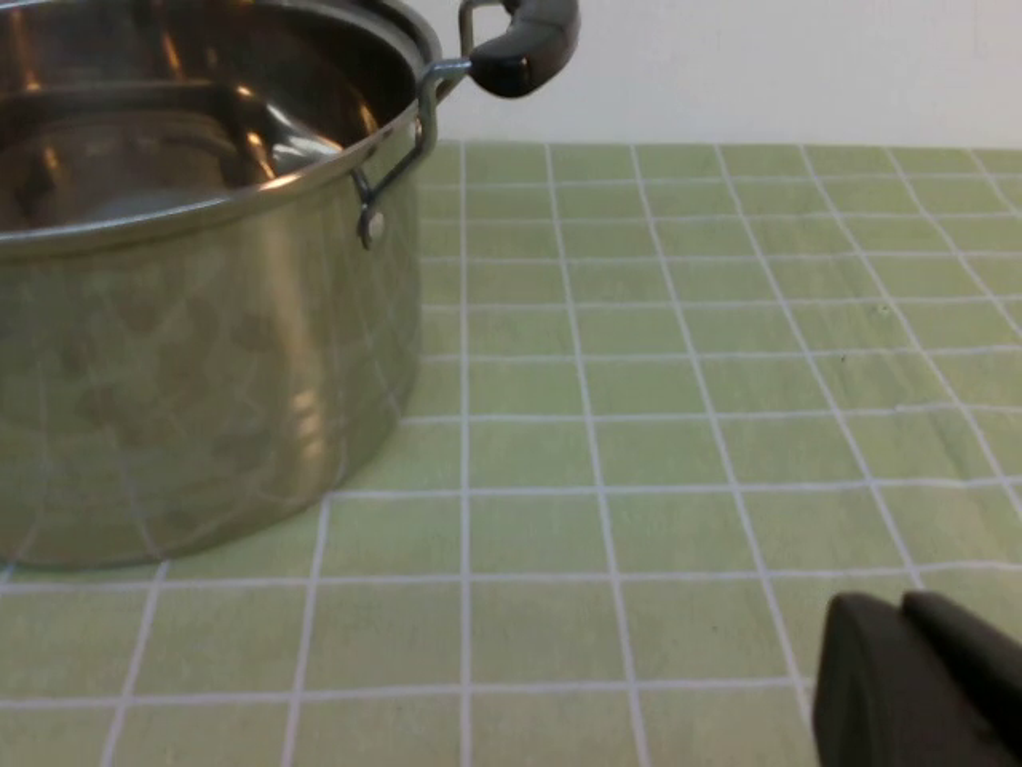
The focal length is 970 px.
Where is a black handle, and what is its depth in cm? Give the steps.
Location: (516, 63)
Endpoints: (475, 48), (574, 48)
Size in pixels = 574 - 475 = 99 px
True size ≈ 2.6 cm
Depth = focal length * true size / size in pixels = 970 * 2.6 / 99 = 25.5 cm
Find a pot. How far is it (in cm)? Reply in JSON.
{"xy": [211, 302], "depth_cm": 25.4}
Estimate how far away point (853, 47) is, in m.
0.527
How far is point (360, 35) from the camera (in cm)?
34.4
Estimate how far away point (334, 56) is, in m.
0.358
